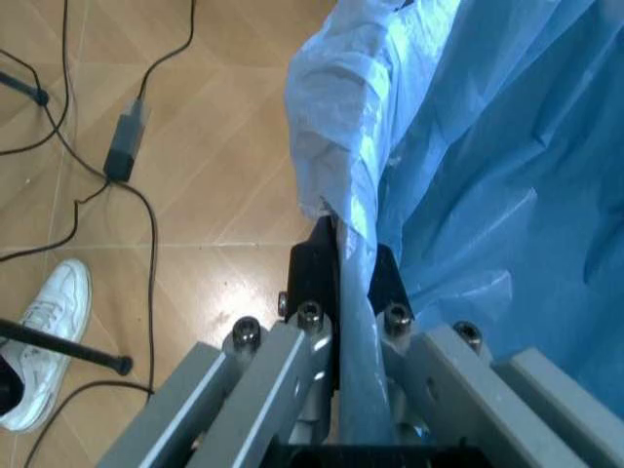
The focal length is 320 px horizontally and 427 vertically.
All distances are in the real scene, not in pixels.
The distance separating pixel (420, 259) and pixel (175, 204) is roughly 71.9 cm.
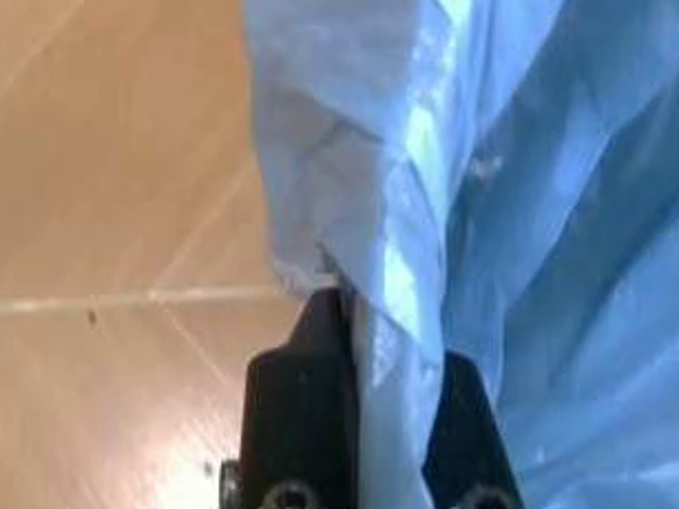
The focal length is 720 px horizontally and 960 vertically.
The distance separating pixel (34, 78) and pixel (80, 468) is roughly 18.4 cm.
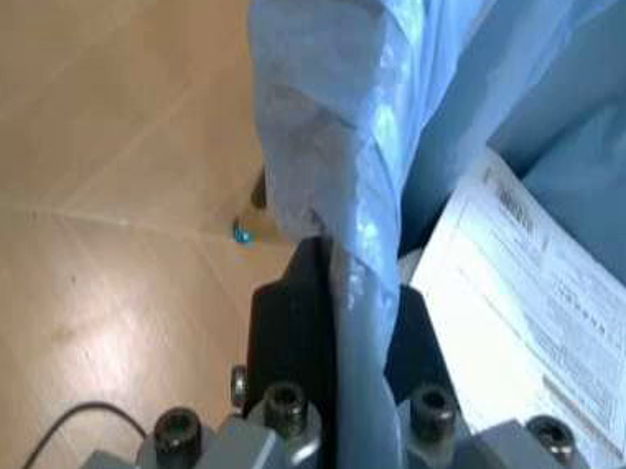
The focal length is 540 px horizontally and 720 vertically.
The distance separating pixel (2, 7) and pixel (152, 389) is roughly 50.8 cm.
